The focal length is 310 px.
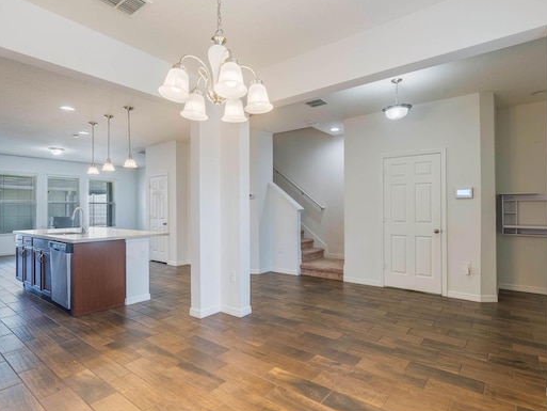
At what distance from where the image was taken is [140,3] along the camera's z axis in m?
2.37

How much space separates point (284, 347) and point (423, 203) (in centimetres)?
310

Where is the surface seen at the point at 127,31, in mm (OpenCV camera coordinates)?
(-1290, -1534, 2742)

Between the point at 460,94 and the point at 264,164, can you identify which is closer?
the point at 460,94

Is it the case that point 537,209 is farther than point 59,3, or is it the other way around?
point 537,209

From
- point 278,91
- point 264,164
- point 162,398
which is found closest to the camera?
point 162,398

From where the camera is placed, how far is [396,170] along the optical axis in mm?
4906

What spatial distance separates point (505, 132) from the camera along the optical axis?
4859 millimetres

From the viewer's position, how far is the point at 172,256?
7.13 meters

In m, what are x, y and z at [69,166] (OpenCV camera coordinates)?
(-6.21, -1.20, 9.45)

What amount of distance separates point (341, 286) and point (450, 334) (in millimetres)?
2026

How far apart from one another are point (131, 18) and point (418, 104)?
391 centimetres

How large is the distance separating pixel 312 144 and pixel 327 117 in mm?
2067

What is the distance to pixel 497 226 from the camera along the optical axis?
4.83m

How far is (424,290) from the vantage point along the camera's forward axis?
465cm

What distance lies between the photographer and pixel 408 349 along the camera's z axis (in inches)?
111

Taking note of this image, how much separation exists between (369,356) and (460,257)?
2526 mm

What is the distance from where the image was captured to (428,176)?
4637 mm

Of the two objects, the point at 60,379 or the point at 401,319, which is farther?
the point at 401,319

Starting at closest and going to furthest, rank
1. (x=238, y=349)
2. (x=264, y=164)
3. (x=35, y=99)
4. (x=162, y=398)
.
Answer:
(x=162, y=398)
(x=238, y=349)
(x=35, y=99)
(x=264, y=164)

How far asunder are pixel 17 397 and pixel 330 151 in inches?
248

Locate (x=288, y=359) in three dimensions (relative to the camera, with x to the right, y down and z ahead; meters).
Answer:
(0.12, 1.29, 2.63)

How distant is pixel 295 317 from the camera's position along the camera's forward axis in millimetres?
3630
